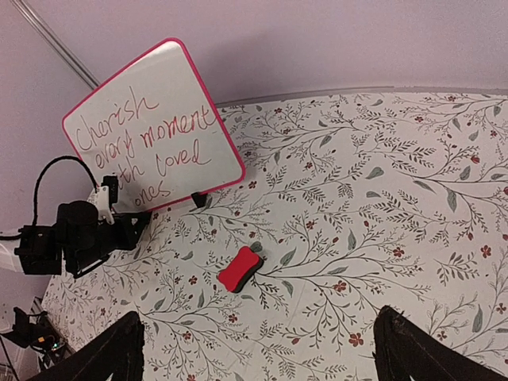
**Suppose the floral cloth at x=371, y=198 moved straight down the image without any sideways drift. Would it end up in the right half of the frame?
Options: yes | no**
yes

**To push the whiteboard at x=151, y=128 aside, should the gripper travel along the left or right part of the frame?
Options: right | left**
left

